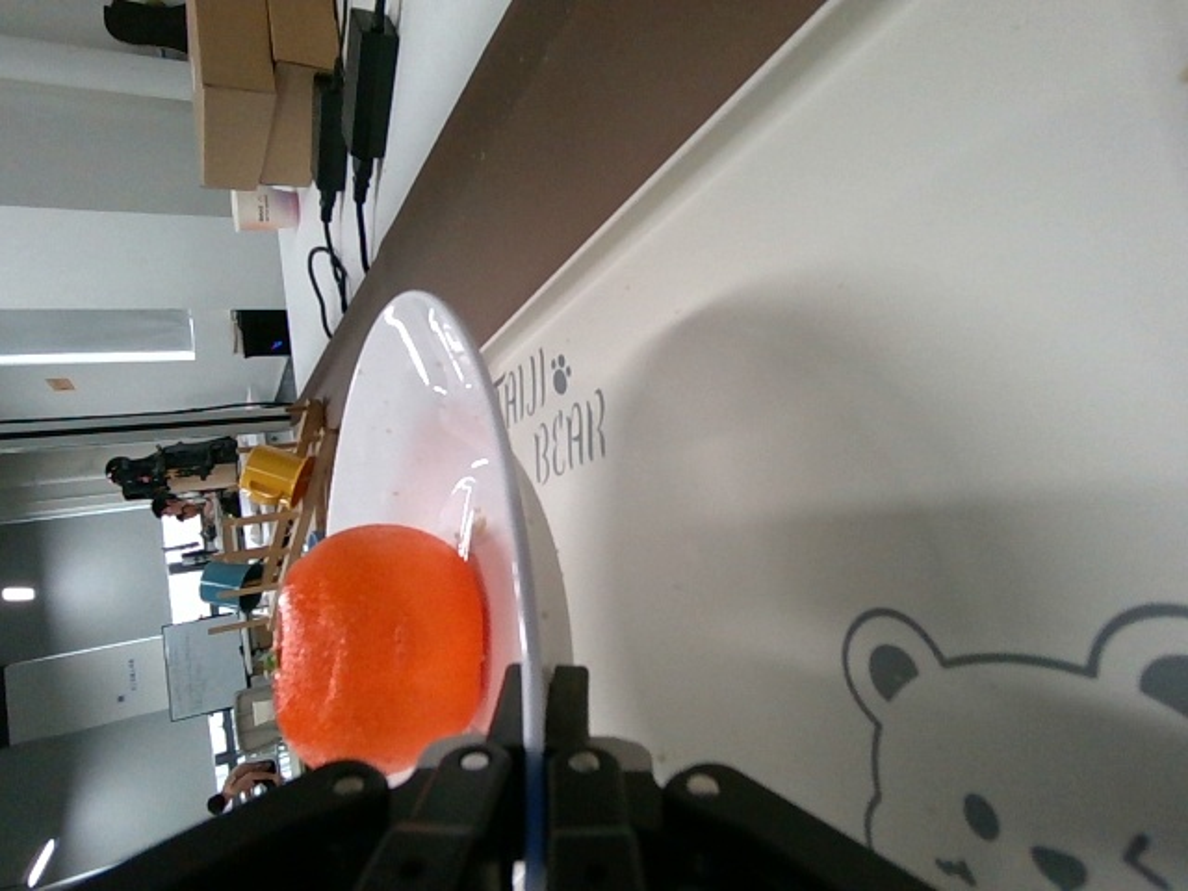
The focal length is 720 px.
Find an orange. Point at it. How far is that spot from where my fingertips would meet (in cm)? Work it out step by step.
Where the fingertips would meet: pixel (551, 710), depth ≈ 16.4 cm
Orange: pixel (381, 645), depth ≈ 18.7 cm
Ahead = object depth - fingertip depth = 18.7 - 16.4 = 2.3 cm
Right of the fingertips ≈ -4.6 cm
Down from the fingertips ≈ -0.8 cm
Straight-line distance = sqrt(ahead^2 + right^2 + down^2) = sqrt(2.3^2 + (-4.6)^2 + (-0.8)^2) = 5.2 cm
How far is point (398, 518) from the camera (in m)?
0.269
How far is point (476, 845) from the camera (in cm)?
9.3
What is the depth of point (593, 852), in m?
0.090
